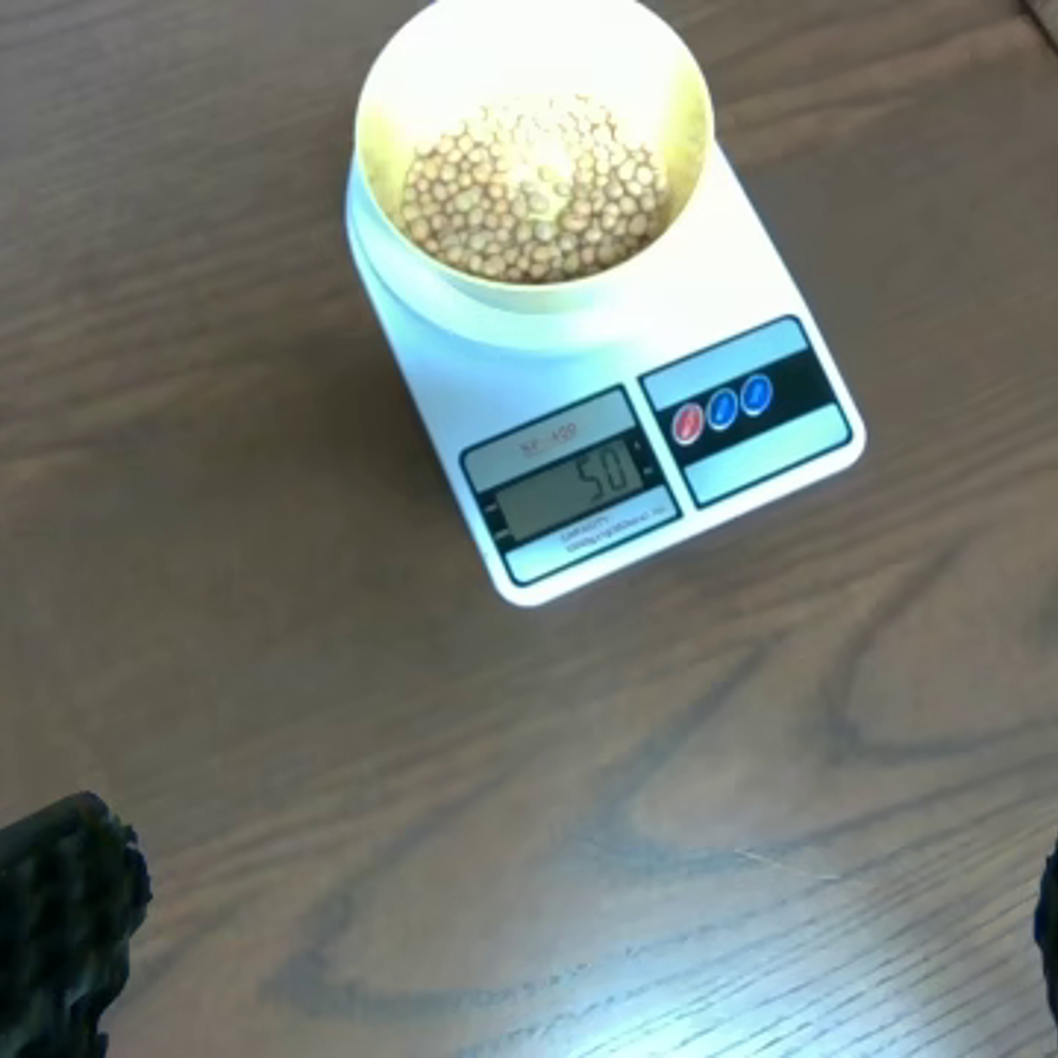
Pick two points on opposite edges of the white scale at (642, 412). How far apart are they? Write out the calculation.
Actual size: about 15.0 cm
Edges: (416, 400), (772, 246)
Size in pixels = sqrt((772 - 416)^2 + (400 - 246)^2) = 388 px
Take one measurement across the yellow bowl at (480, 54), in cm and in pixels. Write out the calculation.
Actual size: about 11.7 cm
Edges: (357, 155), (706, 155)
Size in pixels = 706 - 357 = 349 px
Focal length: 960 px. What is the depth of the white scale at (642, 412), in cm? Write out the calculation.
Depth = focal length * actual size / size in pixels = 960 * 15.0 / 388 = 37.1 cm
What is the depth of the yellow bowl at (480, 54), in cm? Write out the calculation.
Depth = focal length * actual size / size in pixels = 960 * 11.7 / 349 = 32.2 cm
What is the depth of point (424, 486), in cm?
36.9
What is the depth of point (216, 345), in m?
0.382
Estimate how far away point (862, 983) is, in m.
0.330
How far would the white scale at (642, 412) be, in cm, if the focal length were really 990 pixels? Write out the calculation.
Depth = focal length * actual size / size in pixels = 990 * 15.0 / 388 = 38.3 cm
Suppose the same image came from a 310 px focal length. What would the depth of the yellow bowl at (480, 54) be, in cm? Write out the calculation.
Depth = focal length * actual size / size in pixels = 310 * 11.7 / 349 = 10.4 cm
